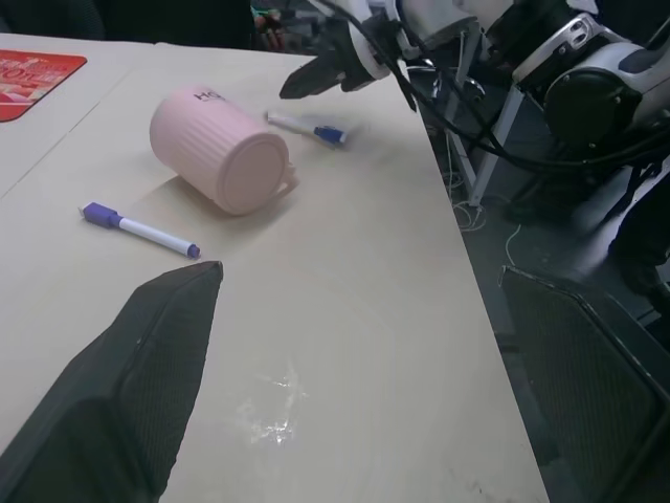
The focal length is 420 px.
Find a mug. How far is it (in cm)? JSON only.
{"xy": [215, 152], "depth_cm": 29.9}
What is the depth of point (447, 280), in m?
0.312
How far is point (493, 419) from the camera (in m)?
0.235
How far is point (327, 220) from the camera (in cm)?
35.5
